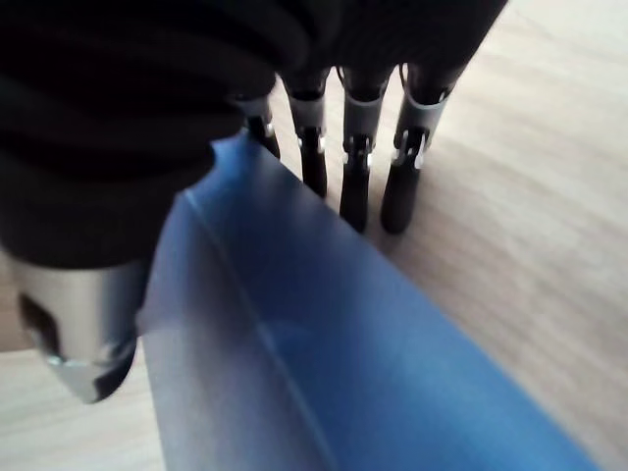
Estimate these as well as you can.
Q1. How far into the scene is pixel (122, 186), counting from the camera?
A1. Approximately 5.4 cm

Q2. What's the camera's distance to pixel (515, 119)?
A2. Approximately 16.0 cm

Q3. Tell me how much more distant pixel (508, 97) is than pixel (458, 244).
A3. Approximately 2.4 cm

Q4. In this picture, how far from the camera is pixel (606, 94)?
A4. Approximately 15.2 cm

Q5. Work out how far pixel (337, 226) is from the camera's viewpoint.
A5. Approximately 10.3 cm

Q6. What's the 3D distance pixel (606, 94) to pixel (458, 244)?
A6. Approximately 11.2 cm

Q7. What's the depth to pixel (513, 417)?
A7. Approximately 6.4 cm

